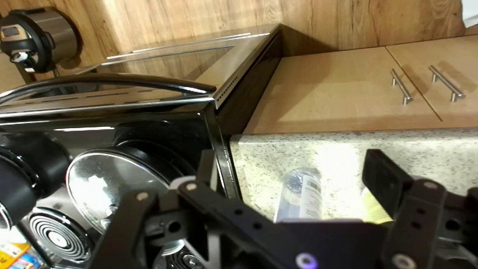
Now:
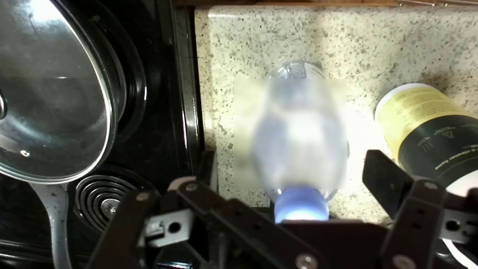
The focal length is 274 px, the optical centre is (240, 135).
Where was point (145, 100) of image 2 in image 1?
hidden
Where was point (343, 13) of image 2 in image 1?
[325, 141]
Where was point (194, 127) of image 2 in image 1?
hidden
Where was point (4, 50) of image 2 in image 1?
hidden
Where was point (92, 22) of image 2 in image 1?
[172, 165]
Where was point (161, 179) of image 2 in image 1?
hidden
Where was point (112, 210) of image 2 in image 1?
[190, 262]
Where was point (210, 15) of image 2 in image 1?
[239, 144]
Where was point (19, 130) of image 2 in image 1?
hidden
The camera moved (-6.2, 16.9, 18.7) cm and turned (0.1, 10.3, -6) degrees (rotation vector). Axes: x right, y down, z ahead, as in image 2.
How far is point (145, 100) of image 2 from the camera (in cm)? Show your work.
Same point in image 1: hidden, so can't triangulate
Depth by eye ≈ 36.0 cm
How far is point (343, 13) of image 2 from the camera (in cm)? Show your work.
Same point in image 1: (325, 141)
Lens distortion: small
Without the rotation = (325, 141) rotated by (-0.1, -10.3, 6) degrees = (272, 147)
Disparity in y = 147 - 13 = 134 px
Pixels from centre = 147 - 135 = 12 px
Depth = (focal length * move down - pixels from centre * move ahead) / disparity = (274 * 16.9 - 12 * 18.7) / 134 = (4630.6 - 224.4) / 134 = 4406.2 / 134 = 32.9 cm
